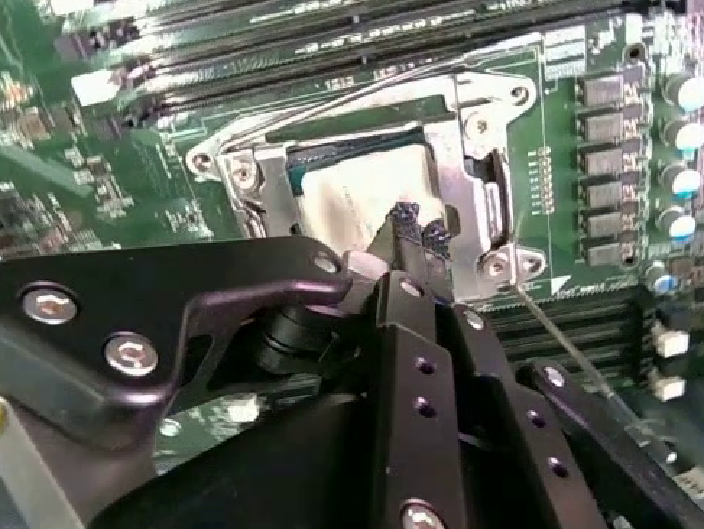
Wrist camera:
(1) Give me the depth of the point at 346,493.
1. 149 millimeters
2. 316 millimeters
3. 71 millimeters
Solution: 3
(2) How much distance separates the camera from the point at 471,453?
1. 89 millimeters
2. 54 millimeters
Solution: 1
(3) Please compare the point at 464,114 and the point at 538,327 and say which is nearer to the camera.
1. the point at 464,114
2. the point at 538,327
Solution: 1
